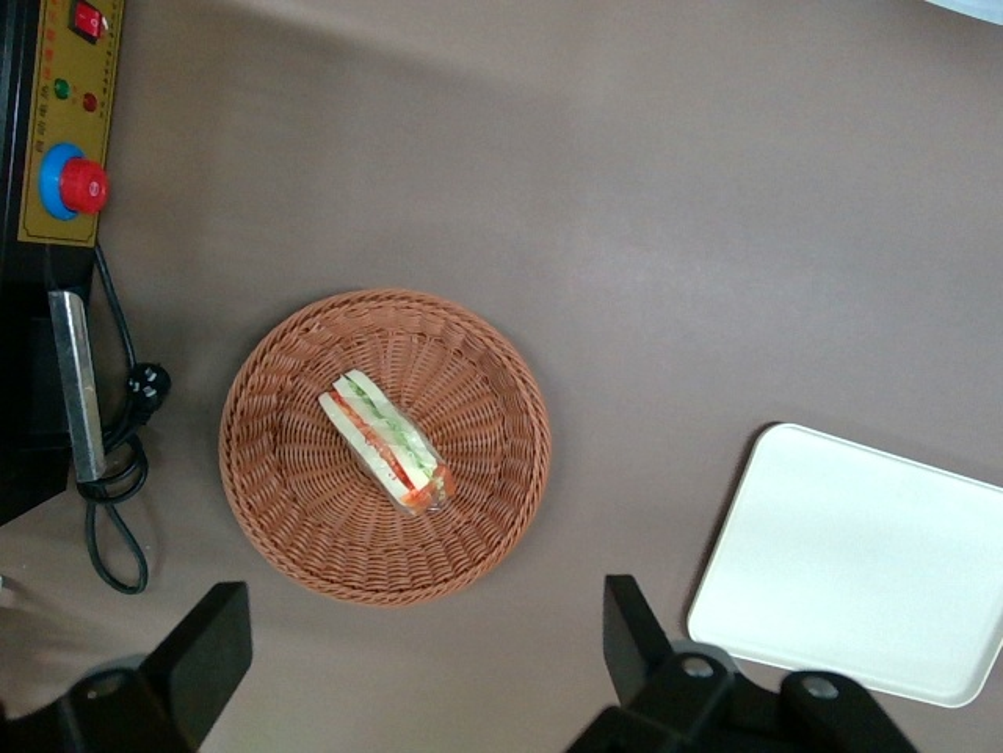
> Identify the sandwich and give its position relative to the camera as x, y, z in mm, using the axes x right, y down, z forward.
-98, 48, 507
